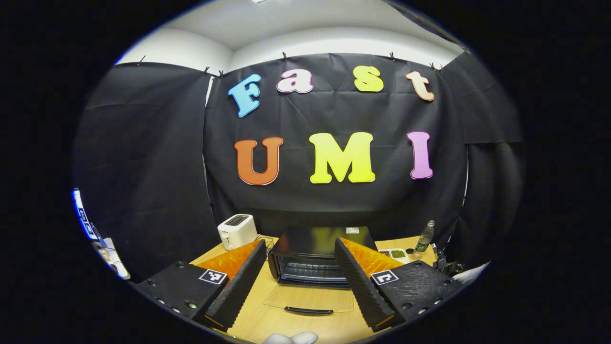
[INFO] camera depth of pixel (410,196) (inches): 25.7
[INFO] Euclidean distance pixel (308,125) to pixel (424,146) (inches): 25.8
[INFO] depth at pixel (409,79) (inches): 22.9
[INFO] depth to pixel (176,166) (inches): 25.9
